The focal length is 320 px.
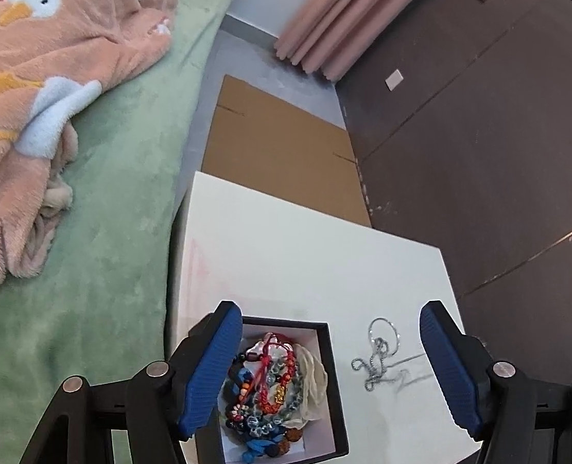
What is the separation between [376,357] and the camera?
0.340m

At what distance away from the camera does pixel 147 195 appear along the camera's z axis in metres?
0.297

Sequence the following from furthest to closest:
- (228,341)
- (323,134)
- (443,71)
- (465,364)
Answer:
(323,134), (443,71), (228,341), (465,364)

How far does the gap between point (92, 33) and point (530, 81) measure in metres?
1.107

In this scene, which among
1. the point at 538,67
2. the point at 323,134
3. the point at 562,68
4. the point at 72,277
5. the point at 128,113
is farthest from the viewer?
the point at 323,134

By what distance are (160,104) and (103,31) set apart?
5.90 inches

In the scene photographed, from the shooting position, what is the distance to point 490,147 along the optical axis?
0.806 m

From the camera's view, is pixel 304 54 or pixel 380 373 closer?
pixel 380 373

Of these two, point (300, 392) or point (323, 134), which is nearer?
point (300, 392)

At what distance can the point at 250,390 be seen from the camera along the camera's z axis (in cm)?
21.2

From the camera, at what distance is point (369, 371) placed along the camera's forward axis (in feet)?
1.062

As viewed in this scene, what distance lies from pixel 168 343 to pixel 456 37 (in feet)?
4.583

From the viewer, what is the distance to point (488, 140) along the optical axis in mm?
814

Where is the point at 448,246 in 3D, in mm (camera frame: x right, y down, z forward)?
(497, 47, 887)

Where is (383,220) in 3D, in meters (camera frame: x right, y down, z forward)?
(0.369, -0.041, 1.167)

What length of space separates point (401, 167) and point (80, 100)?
3.652 ft

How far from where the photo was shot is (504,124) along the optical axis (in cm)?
77.0

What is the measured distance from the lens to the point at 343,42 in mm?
1449

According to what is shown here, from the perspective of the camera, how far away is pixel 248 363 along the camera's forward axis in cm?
23.0

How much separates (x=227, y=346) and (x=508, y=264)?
85.3 cm

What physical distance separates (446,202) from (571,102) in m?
0.531

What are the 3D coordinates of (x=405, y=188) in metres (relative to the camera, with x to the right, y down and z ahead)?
(0.438, -0.161, 1.097)

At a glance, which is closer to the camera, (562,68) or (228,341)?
(228,341)
